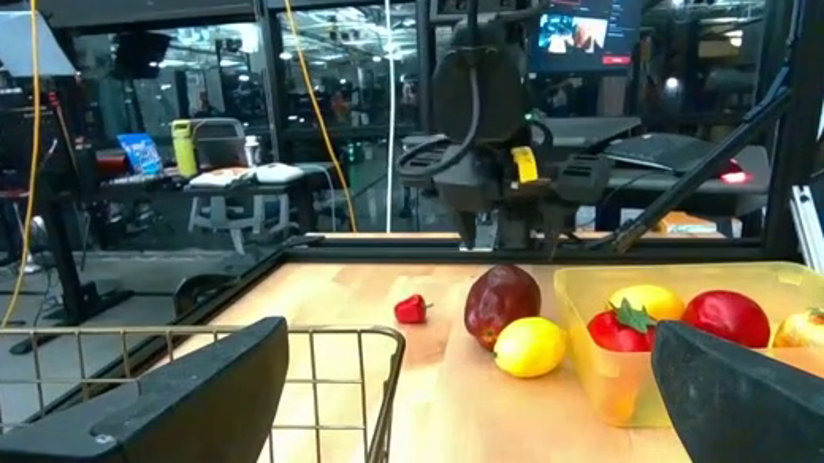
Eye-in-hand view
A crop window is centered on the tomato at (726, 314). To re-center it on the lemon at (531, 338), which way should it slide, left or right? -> left
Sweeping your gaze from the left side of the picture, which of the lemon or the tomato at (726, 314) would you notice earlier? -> the lemon
